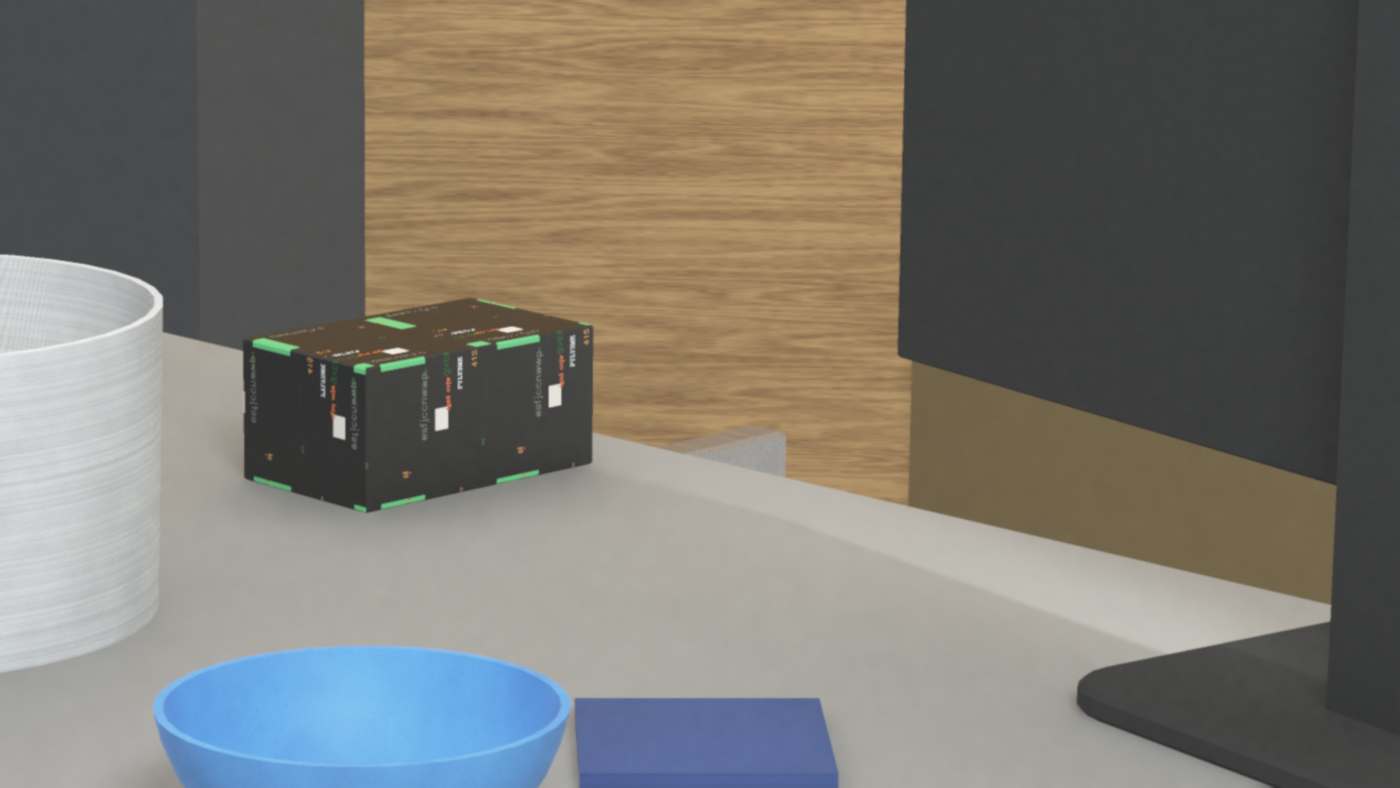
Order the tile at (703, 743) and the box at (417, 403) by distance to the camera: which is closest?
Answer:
tile
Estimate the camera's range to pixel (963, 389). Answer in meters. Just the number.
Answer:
4.20
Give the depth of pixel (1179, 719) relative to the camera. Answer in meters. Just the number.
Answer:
1.50
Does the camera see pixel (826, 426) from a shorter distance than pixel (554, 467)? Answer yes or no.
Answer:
no
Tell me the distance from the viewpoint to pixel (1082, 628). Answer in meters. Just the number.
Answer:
1.65
